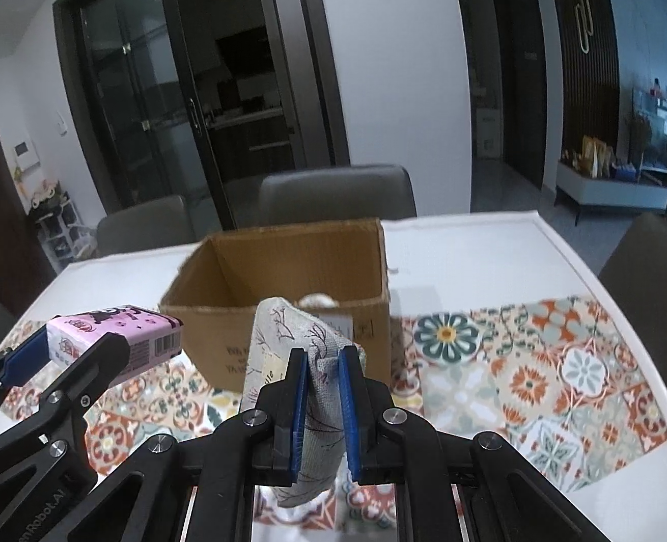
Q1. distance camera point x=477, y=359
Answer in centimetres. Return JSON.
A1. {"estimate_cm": 35.0}

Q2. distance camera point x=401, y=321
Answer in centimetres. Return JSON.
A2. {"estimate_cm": 42.6}

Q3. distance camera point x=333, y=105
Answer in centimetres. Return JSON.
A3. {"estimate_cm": 123.4}

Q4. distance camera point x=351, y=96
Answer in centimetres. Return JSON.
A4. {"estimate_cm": 120.5}

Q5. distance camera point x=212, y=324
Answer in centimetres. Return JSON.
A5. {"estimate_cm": 27.9}

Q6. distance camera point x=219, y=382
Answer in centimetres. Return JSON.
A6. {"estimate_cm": 35.1}

